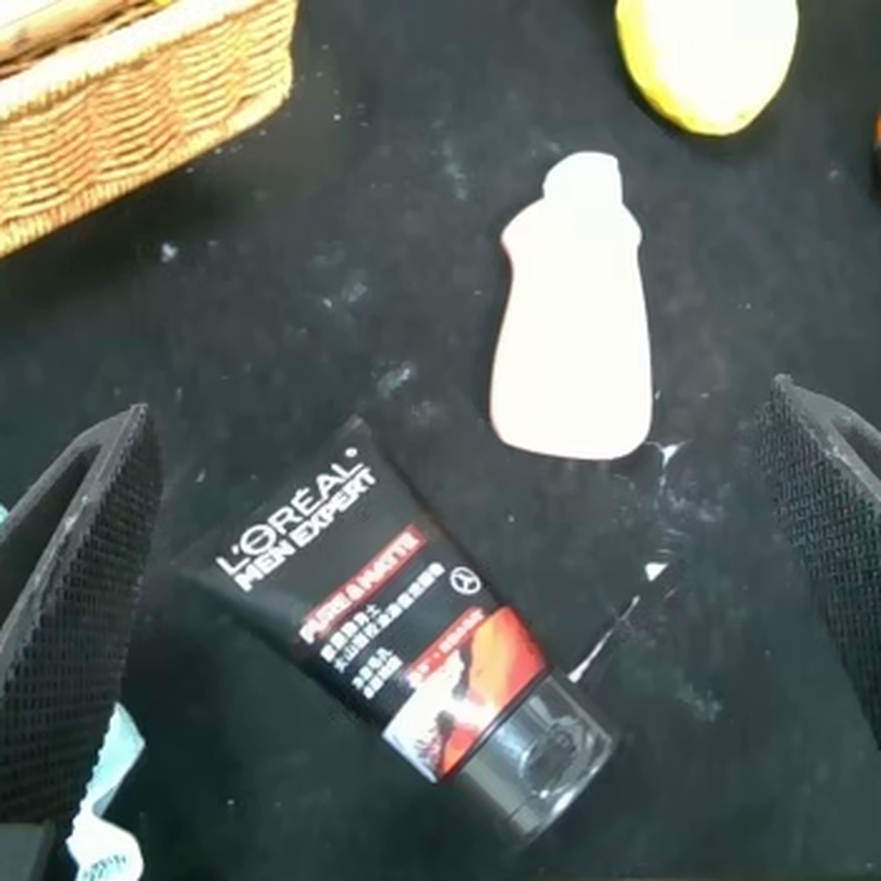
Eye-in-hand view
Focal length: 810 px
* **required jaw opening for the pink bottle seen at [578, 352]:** 5 cm
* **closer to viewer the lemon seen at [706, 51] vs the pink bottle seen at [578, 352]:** the pink bottle
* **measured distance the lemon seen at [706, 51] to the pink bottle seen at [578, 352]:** 14 cm
